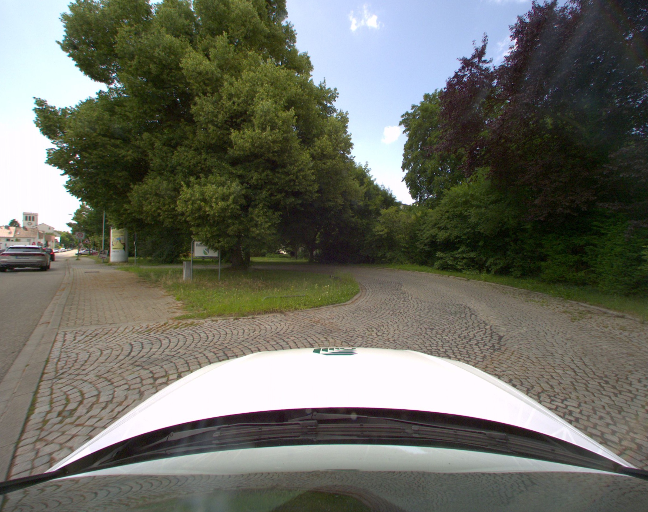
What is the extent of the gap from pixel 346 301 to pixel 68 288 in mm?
8974

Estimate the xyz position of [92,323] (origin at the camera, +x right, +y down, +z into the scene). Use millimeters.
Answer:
(-4482, 1288, 5248)

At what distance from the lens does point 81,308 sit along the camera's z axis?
20.4 ft

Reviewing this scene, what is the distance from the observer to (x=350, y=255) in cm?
2412

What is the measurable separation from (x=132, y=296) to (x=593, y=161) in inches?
587

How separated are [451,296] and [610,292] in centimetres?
453

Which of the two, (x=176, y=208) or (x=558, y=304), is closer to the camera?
(x=558, y=304)

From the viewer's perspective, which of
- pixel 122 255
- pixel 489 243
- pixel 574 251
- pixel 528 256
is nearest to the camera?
pixel 574 251

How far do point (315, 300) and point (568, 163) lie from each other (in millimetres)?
9355

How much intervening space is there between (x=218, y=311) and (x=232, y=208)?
4.27 meters

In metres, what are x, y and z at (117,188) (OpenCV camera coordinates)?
(-10.04, -3.24, 12.94)

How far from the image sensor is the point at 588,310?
22.5ft

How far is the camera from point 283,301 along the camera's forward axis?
23.2 feet

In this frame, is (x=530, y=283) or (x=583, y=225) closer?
(x=583, y=225)

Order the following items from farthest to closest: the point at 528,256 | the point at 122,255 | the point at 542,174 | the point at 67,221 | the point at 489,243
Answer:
the point at 67,221, the point at 122,255, the point at 489,243, the point at 528,256, the point at 542,174

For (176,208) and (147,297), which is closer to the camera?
(147,297)

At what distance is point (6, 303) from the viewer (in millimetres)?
6956

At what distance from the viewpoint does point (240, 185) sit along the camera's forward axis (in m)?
10.2

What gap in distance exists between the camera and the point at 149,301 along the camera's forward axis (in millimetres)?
7105

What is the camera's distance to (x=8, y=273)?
1473 cm

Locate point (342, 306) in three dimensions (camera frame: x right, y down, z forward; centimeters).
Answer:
(50, 135, 722)

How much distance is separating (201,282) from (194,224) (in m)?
2.71

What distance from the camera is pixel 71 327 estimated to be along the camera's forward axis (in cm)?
506
